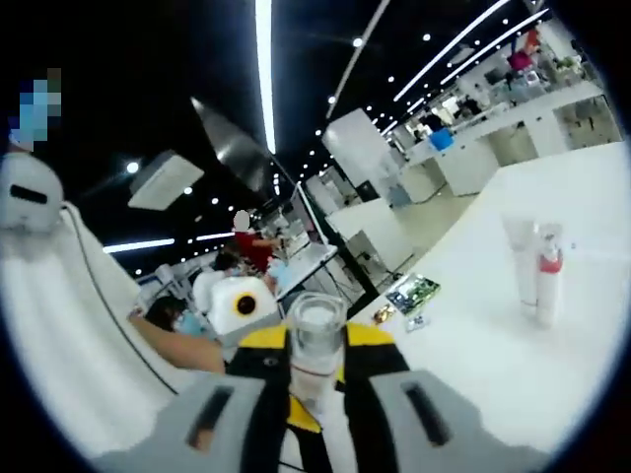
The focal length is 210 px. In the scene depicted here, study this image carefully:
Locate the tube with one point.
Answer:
(521,259)

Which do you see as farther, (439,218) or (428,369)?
(439,218)

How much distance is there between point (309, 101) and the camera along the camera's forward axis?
3.21 m

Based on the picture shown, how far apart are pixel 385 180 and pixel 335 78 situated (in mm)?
2457

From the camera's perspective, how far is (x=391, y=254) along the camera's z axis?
2.08 metres

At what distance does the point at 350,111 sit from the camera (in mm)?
4441

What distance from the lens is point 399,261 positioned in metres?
2.10

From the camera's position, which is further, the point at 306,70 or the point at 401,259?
the point at 306,70

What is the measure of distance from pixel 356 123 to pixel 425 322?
4.90m

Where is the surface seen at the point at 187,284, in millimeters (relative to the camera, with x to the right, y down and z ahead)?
(-3560, 1385, 4803)

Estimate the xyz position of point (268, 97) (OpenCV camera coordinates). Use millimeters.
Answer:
(-593, -1702, 2103)

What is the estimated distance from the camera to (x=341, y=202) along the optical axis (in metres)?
5.45

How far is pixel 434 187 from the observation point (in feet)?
10.87

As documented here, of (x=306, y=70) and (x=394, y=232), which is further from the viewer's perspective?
(x=306, y=70)

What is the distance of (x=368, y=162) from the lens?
14.225ft

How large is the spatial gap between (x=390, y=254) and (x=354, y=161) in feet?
9.85

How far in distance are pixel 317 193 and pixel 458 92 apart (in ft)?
17.14

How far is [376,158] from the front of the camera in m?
4.35
